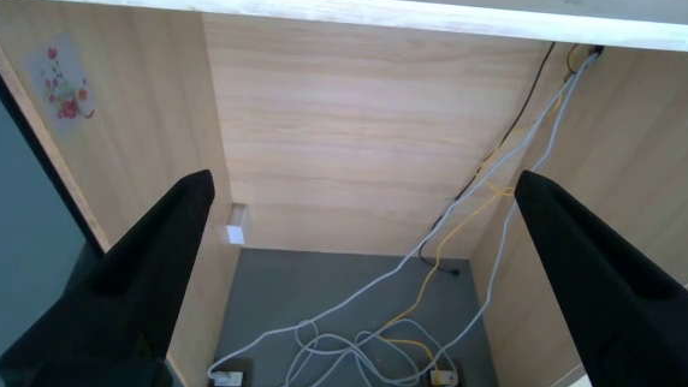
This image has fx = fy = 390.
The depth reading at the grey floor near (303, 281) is 119.9cm.
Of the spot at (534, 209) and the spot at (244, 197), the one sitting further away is the spot at (244, 197).
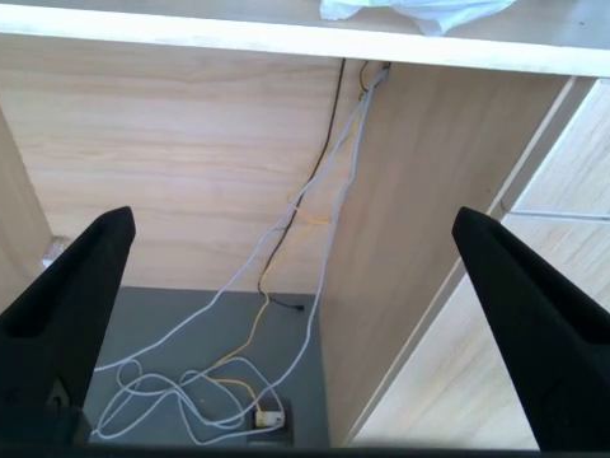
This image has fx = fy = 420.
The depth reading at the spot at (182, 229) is 107.6cm.
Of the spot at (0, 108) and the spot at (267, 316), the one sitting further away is the spot at (267, 316).
